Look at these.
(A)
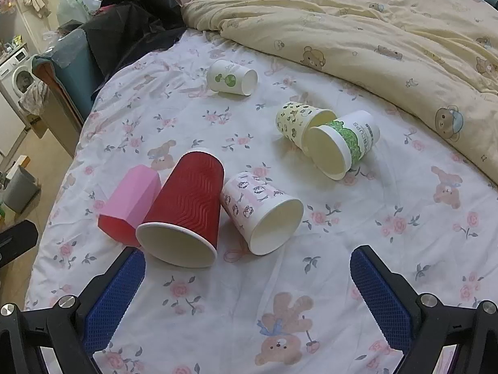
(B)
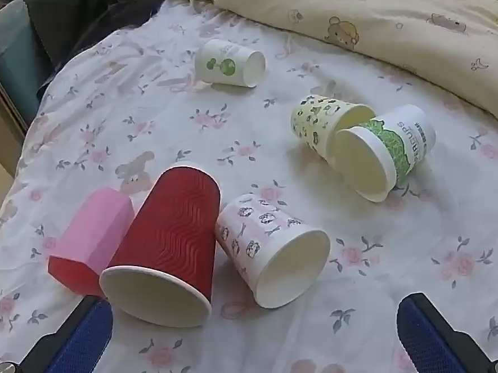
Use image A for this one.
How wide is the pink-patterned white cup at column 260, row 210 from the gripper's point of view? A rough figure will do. 6 centimeters
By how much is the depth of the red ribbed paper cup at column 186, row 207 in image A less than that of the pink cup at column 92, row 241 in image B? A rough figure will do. 4 centimeters
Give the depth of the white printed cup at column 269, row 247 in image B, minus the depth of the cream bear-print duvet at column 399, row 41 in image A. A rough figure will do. -16 centimeters
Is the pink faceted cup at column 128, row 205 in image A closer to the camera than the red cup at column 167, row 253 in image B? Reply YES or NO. NO
